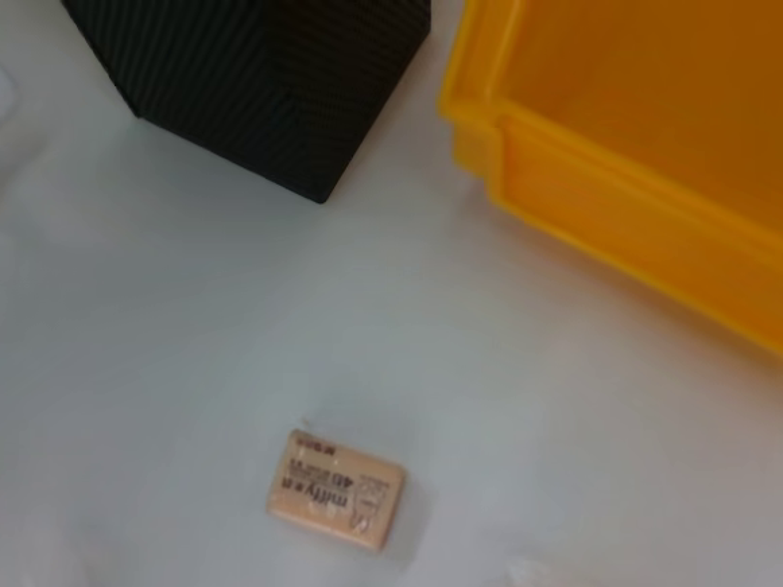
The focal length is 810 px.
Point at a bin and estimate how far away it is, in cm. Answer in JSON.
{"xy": [621, 162], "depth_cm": 17.5}
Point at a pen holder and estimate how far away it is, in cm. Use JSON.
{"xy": [259, 69], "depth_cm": 19.7}
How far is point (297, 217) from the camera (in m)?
0.250
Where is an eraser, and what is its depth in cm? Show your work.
Position in the image: (334, 489)
Edge pixels: (276, 468), (396, 512)
Size in pixels = sqrt((396 - 276)^2 + (512 - 468)^2) = 128 px
Real size ≈ 3.3 cm
Depth = focal length * real size / size in pixels = 810 * 3.3 / 128 = 20.9 cm
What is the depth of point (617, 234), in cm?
19.7
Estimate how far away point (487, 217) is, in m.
0.245
